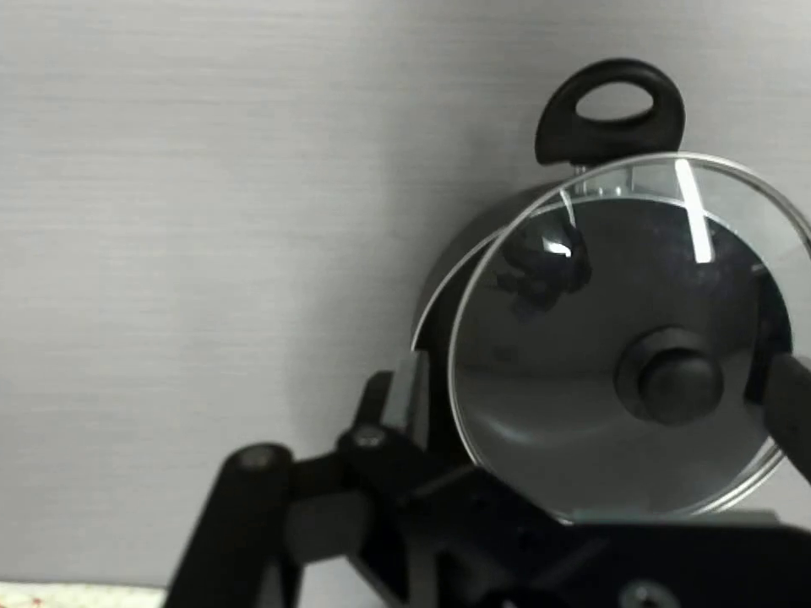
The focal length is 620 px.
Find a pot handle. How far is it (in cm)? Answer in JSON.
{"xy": [588, 142], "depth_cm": 37.1}
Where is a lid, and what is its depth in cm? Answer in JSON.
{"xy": [651, 279], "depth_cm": 35.9}
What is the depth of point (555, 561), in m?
0.081
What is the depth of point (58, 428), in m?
0.492
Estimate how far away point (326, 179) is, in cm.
43.8
